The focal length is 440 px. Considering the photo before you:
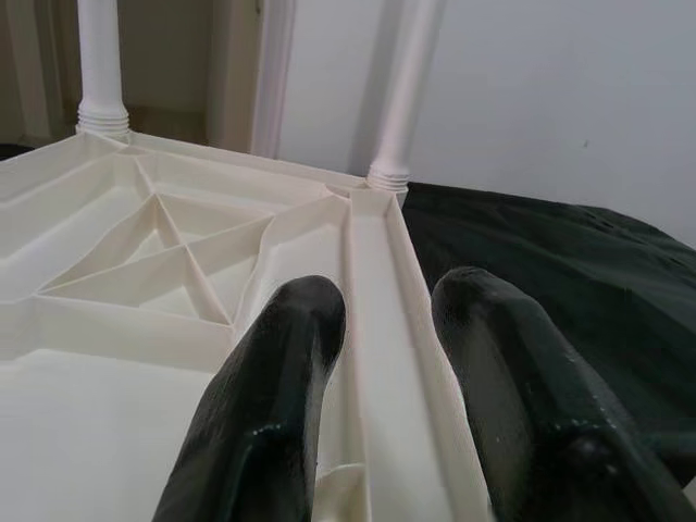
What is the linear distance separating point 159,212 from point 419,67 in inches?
13.28

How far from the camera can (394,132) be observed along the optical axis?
54.5cm

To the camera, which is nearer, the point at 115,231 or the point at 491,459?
the point at 491,459

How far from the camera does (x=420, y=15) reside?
1.613 feet

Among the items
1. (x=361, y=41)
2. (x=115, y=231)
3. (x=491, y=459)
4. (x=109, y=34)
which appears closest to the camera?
(x=491, y=459)

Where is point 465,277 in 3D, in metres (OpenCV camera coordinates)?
(0.024, 0.004, 0.094)

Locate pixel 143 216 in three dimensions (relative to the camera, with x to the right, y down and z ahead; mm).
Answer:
(-164, -34, 345)

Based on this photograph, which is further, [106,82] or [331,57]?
[331,57]

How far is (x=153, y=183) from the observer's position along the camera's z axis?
0.430 metres

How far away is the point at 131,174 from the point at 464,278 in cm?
42.1

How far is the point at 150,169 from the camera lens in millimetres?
431

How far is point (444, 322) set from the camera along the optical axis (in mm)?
98

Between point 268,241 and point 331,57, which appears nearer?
point 268,241

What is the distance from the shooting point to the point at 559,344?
0.220 ft

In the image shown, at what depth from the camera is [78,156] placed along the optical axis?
1.327 feet

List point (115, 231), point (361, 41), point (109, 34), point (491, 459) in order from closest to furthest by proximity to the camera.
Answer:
point (491, 459)
point (115, 231)
point (109, 34)
point (361, 41)

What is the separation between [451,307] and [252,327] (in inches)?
1.61

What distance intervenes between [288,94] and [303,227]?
0.256m

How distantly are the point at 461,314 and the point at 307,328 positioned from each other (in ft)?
0.104

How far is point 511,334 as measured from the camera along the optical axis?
6.9 centimetres

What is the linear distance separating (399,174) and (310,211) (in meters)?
0.167

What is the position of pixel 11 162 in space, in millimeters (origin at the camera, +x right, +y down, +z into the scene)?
(-250, -72, 321)

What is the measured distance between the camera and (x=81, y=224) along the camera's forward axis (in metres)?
0.351
